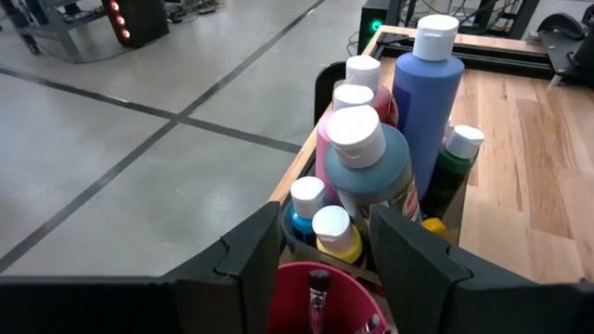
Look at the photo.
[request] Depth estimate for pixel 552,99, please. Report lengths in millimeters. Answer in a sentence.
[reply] Relative to the camera, pixel 552,99 sits at a depth of 500 millimeters.
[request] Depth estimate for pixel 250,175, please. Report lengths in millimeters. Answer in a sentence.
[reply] Relative to the camera, pixel 250,175 sits at a depth of 1614 millimeters.
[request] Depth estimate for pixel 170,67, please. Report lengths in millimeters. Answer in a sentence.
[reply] Relative to the camera, pixel 170,67 sits at a depth of 2618 millimeters.
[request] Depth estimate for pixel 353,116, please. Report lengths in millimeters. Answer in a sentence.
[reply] Relative to the camera, pixel 353,116 sits at a depth of 156 millimeters.
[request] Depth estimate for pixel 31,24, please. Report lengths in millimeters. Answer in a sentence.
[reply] Relative to the camera, pixel 31,24 sits at a depth of 2800 millimeters.
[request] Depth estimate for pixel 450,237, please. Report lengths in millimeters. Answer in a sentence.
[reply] Relative to the camera, pixel 450,237 sits at a depth of 273 millimeters.
